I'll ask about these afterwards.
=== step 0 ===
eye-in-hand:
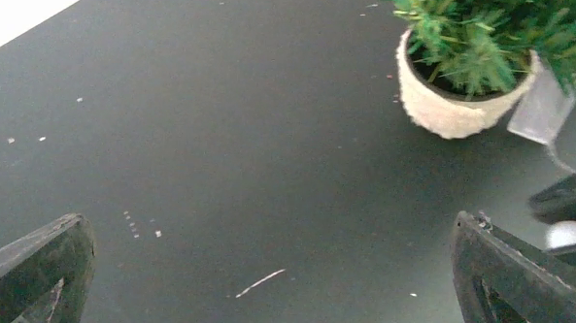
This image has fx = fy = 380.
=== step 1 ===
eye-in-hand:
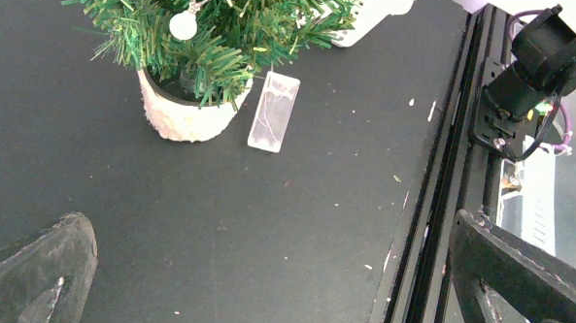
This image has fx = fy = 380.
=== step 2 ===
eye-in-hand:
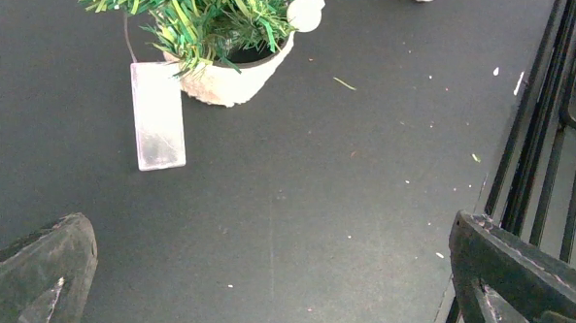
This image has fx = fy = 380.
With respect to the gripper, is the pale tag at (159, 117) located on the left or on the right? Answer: Left
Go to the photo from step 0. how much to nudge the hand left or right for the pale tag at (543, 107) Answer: Right by 218 millimetres
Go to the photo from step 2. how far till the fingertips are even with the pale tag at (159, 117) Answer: 175 millimetres
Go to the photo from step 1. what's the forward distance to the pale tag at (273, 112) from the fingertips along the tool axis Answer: 267 millimetres
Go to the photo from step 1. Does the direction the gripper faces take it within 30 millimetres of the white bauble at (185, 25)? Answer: No
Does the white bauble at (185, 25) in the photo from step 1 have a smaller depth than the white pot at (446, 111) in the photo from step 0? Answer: Yes
